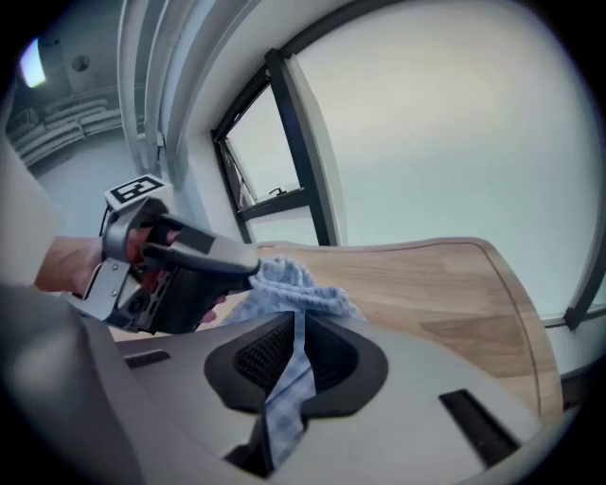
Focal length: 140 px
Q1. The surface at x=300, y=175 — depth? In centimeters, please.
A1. 69.4 cm

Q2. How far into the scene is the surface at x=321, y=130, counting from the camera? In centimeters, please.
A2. 62.5 cm

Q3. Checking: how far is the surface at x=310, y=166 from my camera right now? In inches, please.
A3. 25.3 in

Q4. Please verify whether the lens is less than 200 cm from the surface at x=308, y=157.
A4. yes

